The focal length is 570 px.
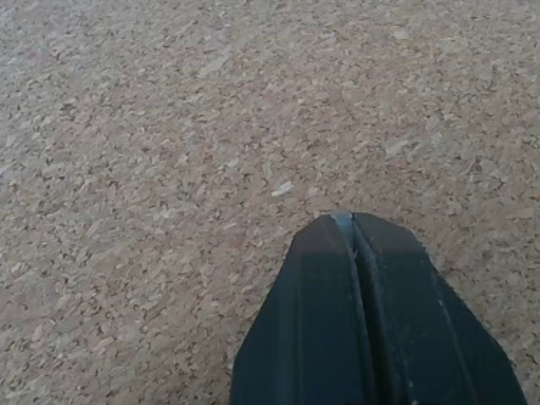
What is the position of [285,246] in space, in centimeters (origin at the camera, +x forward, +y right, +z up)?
(10.7, 0.3, -0.8)

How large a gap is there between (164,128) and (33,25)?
5.7cm

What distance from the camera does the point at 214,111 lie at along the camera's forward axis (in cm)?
12.9

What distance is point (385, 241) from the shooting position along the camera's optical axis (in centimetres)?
8.7

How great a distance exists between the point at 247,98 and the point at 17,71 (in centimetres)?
6.0

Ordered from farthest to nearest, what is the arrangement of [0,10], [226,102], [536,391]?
1. [0,10]
2. [226,102]
3. [536,391]

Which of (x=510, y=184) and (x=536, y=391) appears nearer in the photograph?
(x=536, y=391)

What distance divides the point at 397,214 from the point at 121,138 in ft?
0.20

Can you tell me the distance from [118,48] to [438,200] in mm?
89

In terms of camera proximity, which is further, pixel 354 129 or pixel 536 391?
pixel 354 129

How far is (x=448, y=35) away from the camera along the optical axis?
0.14 meters

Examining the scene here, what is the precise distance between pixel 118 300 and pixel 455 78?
87 mm

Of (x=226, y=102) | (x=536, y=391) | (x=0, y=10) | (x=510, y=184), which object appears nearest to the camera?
(x=536, y=391)

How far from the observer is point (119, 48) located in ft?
0.47

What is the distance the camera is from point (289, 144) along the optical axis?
12.1cm

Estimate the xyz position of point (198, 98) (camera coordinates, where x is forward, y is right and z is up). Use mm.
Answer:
(131, -16, 24)

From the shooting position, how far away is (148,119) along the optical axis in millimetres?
129

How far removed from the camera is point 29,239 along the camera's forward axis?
0.11 m

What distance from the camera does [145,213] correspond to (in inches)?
4.53

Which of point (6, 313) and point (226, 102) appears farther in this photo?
point (226, 102)

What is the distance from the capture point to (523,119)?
118 mm

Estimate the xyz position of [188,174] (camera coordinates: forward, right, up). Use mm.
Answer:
(119, -17, 6)

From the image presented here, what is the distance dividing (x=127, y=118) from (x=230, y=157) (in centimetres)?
2.8
